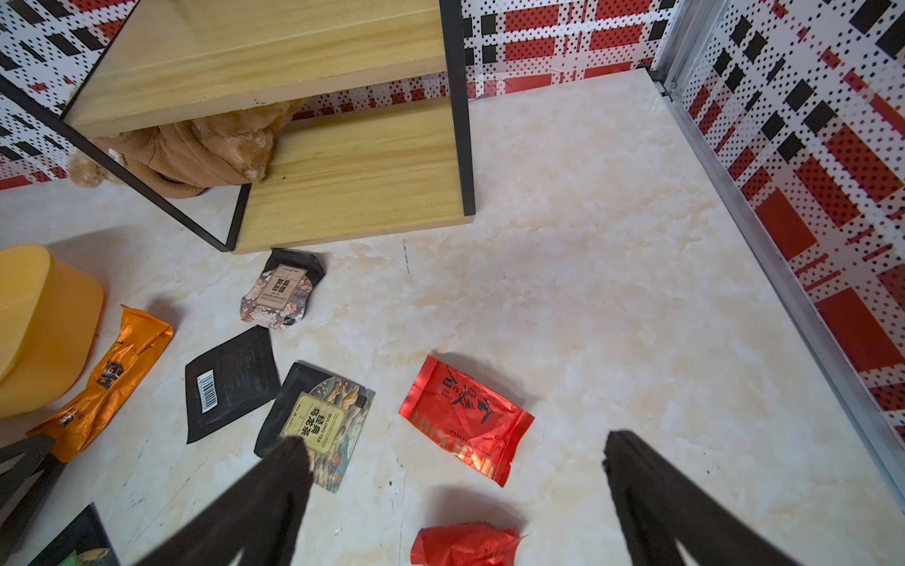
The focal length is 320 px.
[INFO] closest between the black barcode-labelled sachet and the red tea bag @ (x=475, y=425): The red tea bag.
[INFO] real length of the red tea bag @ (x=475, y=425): 10.1 cm.
